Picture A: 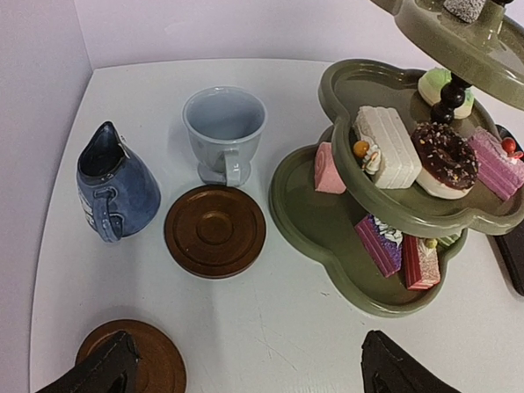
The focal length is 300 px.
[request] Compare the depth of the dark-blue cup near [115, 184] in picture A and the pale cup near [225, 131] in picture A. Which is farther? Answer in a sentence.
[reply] In terms of distance to the camera, between the dark-blue cup near [115, 184] in picture A and the pale cup near [225, 131] in picture A the larger belongs to the pale cup.
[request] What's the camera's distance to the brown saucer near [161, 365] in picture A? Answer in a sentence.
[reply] Along the camera's viewing axis, the brown saucer near [161, 365] in picture A is 235 mm out.
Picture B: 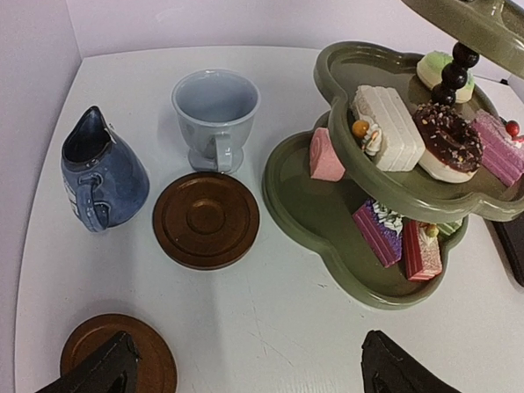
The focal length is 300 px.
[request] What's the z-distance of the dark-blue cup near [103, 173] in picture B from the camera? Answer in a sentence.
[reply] The distance from the camera to the dark-blue cup near [103, 173] in picture B is 241 mm.
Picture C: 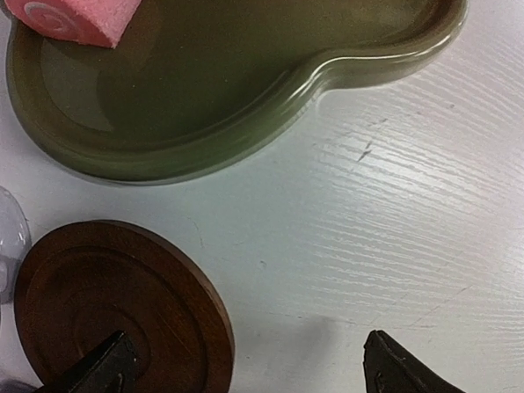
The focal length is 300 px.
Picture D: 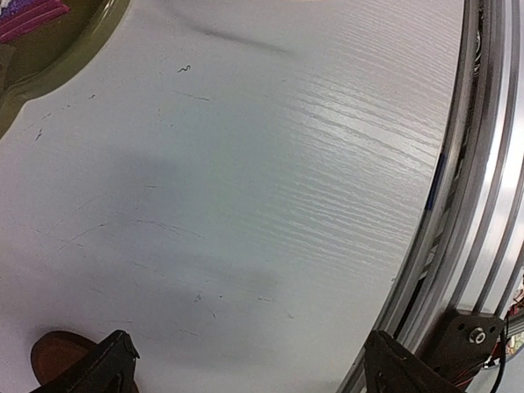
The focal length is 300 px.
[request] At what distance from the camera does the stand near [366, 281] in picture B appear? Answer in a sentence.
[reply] The distance from the camera to the stand near [366, 281] in picture B is 287 mm.
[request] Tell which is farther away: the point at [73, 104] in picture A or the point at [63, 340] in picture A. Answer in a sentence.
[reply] Of the pair the point at [73, 104] in picture A and the point at [63, 340] in picture A, the one farther out is the point at [73, 104] in picture A.
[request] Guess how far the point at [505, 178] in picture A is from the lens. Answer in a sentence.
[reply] The point at [505, 178] in picture A sits 210 mm from the camera.
